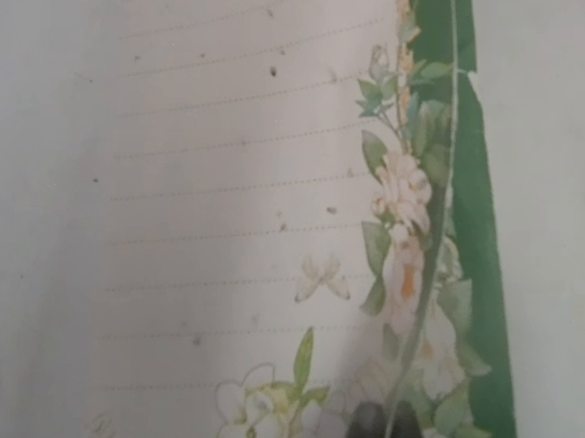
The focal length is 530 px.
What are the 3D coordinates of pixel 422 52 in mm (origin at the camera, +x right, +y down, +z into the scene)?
(27, -33, 105)

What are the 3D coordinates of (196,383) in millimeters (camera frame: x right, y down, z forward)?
(-17, 29, 116)

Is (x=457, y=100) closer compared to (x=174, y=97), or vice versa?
(x=457, y=100)

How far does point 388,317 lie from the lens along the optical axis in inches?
4.03

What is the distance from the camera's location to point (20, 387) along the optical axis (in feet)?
0.440

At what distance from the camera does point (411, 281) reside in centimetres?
10.1

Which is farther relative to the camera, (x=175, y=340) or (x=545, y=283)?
(x=175, y=340)

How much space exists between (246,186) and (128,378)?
0.143 feet

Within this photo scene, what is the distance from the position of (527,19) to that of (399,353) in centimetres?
6.7

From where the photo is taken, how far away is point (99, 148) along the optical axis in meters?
0.134

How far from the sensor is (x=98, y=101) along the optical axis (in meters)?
0.136

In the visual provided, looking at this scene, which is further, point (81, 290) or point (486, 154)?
point (81, 290)

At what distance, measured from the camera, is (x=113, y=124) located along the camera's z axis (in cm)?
13.3

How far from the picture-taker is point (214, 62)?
123mm

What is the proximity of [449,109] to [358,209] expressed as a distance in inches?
1.02

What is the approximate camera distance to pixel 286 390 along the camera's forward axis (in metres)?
0.109

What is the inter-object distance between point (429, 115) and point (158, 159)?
61mm

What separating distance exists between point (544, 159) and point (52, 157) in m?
0.112

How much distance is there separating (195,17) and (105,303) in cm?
6.3

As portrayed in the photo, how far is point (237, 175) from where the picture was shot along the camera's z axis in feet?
0.387

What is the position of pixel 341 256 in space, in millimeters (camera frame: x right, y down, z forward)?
(10, 6, 107)
